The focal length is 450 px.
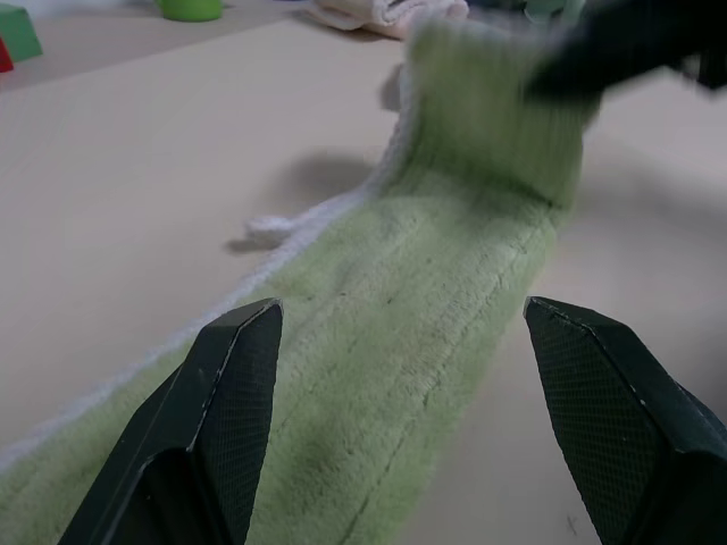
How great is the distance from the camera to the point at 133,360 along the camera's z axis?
0.534ft

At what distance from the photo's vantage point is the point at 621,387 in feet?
0.217

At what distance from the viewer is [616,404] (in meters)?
0.068

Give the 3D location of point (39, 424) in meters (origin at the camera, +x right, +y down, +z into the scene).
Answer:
(-0.105, 0.048, 0.143)

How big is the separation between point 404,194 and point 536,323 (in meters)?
0.169

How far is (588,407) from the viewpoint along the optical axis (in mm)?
76

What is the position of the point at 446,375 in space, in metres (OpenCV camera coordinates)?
(0.031, 0.037, 0.166)

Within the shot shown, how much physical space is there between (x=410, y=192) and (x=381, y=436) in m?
0.153

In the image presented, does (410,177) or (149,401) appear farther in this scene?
(410,177)

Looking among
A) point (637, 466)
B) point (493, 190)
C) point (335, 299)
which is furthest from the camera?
point (493, 190)

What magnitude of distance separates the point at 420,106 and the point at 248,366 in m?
0.228

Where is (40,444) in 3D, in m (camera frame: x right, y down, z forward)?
(-0.101, 0.053, 0.138)

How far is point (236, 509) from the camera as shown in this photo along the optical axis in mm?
68

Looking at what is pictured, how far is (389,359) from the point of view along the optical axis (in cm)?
16.9

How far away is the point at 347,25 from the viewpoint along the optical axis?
20.28 inches

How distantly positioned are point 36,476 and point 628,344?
0.159 m

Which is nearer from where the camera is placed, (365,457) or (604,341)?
(604,341)

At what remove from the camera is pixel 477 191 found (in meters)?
0.263

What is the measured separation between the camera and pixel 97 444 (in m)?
0.138

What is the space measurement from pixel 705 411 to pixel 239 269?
0.178 m

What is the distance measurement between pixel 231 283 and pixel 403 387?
89mm

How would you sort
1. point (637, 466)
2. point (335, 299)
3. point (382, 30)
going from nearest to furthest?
point (637, 466), point (335, 299), point (382, 30)

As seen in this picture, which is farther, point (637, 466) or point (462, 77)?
point (462, 77)
